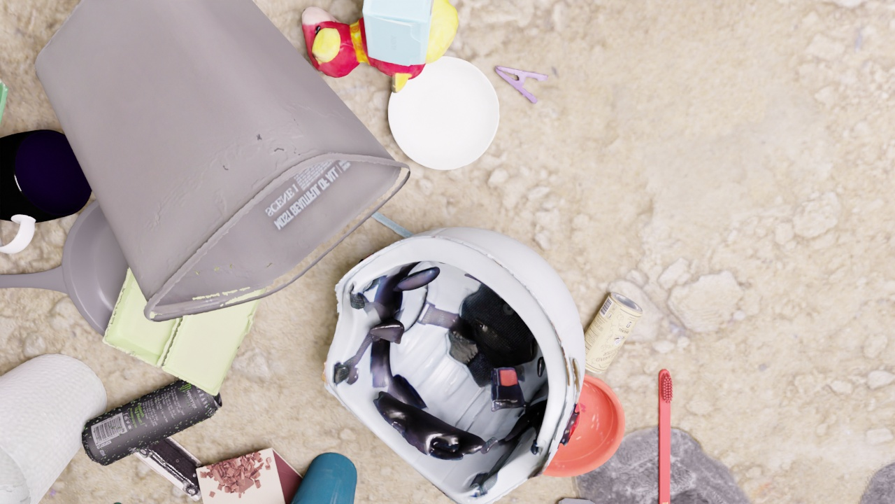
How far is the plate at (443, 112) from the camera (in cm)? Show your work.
Endpoints: (444, 55), (444, 170)
Actual size ≈ 10.9 cm
Size in pixels = 170 - 55 = 115 px
Focal length ≈ 640 px
Distance = focal length · actual size / size in pixels = 640 · 10.9 / 115 = 60.7 cm
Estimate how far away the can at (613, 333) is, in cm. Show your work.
Endpoints: (630, 299), (586, 371)
Actual size ≈ 8.8 cm
Size in pixels = √((630 - 586)² + (371 - 299)²) = 84 px
Distance = focal length · actual size / size in pixels = 640 · 8.8 / 84 = 67.0 cm
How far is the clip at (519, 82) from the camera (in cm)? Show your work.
Endpoints: (494, 67), (536, 103)
Actual size ≈ 5.2 cm
Size in pixels = √((536 - 494)² + (103 - 67)²) = 55 px
Distance = focal length · actual size / size in pixels = 640 · 5.2 / 55 = 60.5 cm
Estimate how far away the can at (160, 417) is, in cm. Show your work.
Endpoints: (87, 454), (219, 394)
Actual size ≈ 15.8 cm
Size in pixels = √((219 - 87)² + (454 - 394)²) = 145 px
Distance = focal length · actual size / size in pixels = 640 · 15.8 / 145 = 69.7 cm
